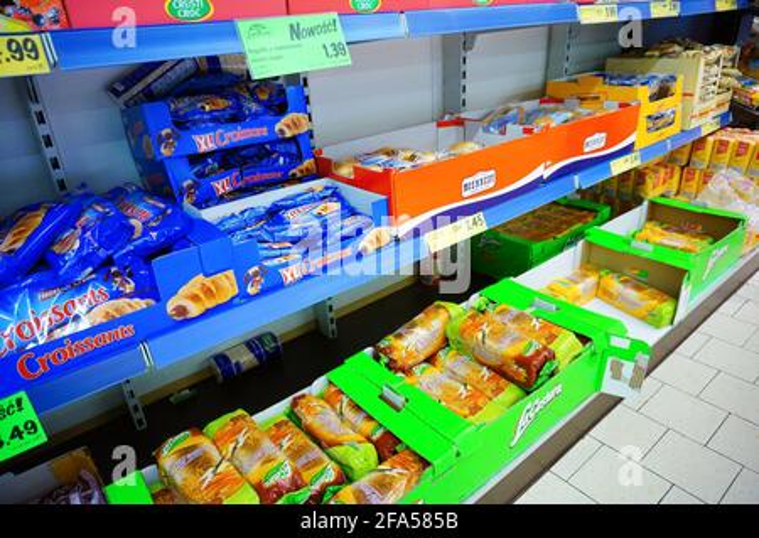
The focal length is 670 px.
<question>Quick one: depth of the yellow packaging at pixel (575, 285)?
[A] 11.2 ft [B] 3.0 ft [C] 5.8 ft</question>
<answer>C</answer>
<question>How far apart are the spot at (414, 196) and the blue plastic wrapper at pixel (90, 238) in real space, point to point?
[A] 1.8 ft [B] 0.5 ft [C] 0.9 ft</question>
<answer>A</answer>
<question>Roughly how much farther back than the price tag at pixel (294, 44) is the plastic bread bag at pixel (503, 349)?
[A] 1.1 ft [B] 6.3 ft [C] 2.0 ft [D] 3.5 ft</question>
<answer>A</answer>
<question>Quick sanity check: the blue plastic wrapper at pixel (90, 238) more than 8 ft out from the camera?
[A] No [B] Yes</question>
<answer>A</answer>
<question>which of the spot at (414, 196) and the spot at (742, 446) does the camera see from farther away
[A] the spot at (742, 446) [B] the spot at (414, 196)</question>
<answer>A</answer>
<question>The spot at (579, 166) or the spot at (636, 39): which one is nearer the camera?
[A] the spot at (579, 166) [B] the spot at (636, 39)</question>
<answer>A</answer>
